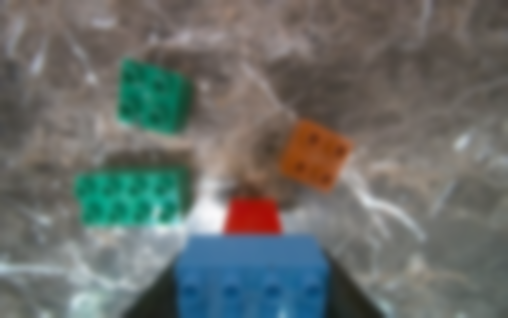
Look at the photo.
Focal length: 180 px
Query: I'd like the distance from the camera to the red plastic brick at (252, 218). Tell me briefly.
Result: Approximately 11 centimetres.
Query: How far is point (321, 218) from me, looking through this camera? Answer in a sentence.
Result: I'd say 13 centimetres.
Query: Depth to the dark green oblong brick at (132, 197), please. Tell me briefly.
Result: Looks like 11 centimetres.
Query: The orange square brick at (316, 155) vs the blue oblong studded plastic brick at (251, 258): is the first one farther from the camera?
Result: Yep.
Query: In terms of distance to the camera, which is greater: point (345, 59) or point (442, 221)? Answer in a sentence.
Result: That would be point (442, 221).
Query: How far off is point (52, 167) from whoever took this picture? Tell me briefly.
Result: About 13 centimetres.
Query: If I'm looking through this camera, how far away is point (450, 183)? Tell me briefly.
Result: Estimated at 12 centimetres.
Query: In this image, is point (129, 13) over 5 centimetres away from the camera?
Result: Yep.
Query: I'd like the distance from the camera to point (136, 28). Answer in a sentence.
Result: Its depth is about 11 centimetres.
